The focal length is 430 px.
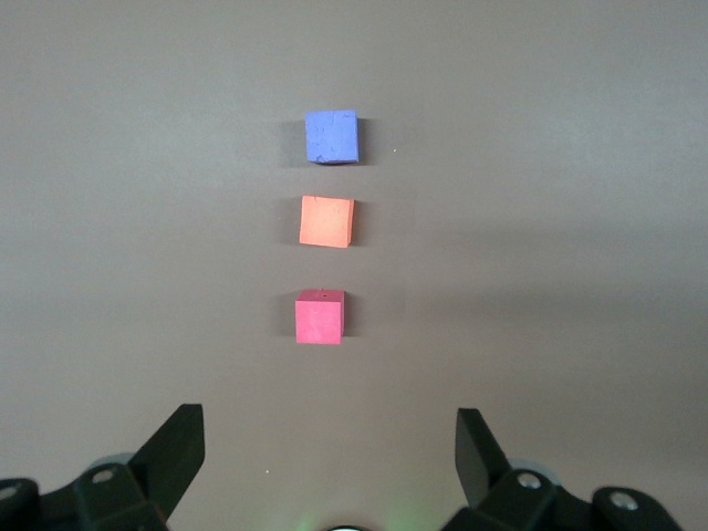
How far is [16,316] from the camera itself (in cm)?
64.8

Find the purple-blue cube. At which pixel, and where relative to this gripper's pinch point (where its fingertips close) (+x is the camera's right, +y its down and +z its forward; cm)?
(332, 137), offset (-2.0, -22.3, 35.6)

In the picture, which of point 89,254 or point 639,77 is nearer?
point 639,77

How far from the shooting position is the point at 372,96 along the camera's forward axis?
1.852 ft

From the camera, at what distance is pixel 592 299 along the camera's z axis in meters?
0.60

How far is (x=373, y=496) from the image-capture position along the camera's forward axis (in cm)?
68.4

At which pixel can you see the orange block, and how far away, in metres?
[328,221], 0.539 metres

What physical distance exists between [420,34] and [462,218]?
9.59 inches

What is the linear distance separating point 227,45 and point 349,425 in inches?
22.30

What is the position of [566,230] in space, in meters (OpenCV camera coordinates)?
(0.288, -0.055, 0.587)

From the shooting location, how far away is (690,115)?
0.55 metres

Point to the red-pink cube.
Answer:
(320, 316)

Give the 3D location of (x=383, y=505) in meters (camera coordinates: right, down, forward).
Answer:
(0.042, 0.378, 0.687)

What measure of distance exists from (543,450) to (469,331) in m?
0.23

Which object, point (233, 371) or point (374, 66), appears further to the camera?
point (233, 371)

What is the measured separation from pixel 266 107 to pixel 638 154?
0.50 metres

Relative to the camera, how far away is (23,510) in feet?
0.31

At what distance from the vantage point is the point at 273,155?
58.5cm

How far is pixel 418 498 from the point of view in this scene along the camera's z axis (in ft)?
2.23
